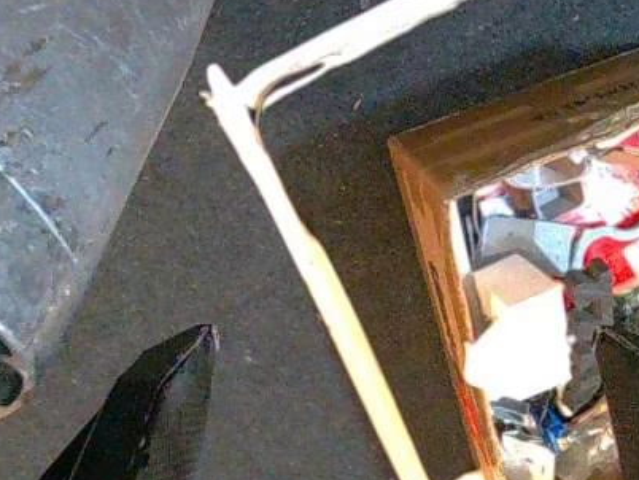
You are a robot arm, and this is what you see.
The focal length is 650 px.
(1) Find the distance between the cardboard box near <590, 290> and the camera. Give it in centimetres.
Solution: 48.6
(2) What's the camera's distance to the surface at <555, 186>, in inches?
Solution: 20.7
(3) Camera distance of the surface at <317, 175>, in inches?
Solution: 22.3
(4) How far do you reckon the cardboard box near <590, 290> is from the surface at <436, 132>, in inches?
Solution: 6.9
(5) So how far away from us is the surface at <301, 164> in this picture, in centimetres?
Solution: 56.1
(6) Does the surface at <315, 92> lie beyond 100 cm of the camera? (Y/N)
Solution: N.
